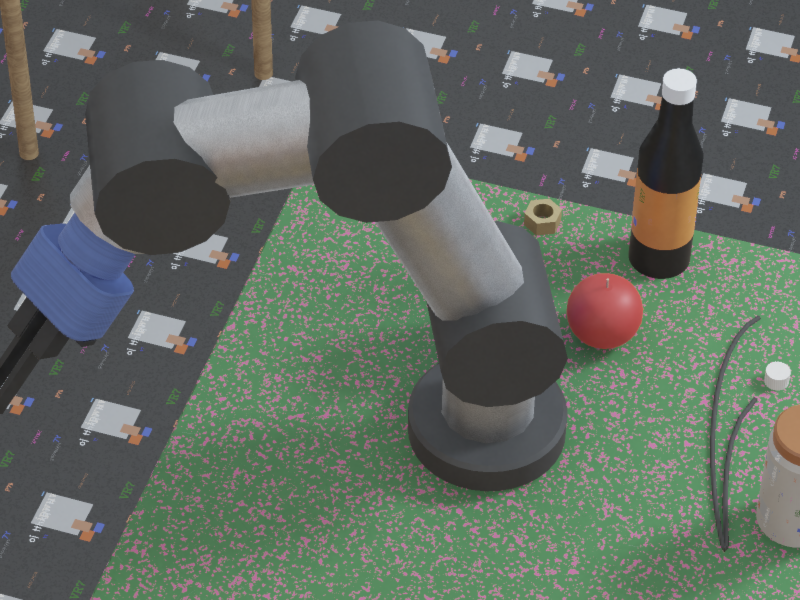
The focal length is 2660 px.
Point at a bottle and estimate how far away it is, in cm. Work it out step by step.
Pixel: (667, 184)
Edge pixels: (637, 170), (700, 177)
Size in pixels = sqrt((700 - 637)^2 + (177 - 170)^2) = 63 px
Real size: about 5.9 cm
Distance = focal length * real size / size in pixels = 2660 * 5.9 / 63 = 249.1 cm
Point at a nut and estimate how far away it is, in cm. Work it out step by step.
Pixel: (542, 223)
Edge pixels: (524, 217), (560, 217)
Size in pixels = 560 - 524 = 36 px
Real size: about 3.5 cm
Distance = focal length * real size / size in pixels = 2660 * 3.5 / 36 = 258.6 cm
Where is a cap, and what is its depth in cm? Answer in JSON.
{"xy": [777, 376], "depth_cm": 245.9}
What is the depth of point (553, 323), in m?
2.26
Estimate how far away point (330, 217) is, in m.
2.61
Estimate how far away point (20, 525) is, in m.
3.42
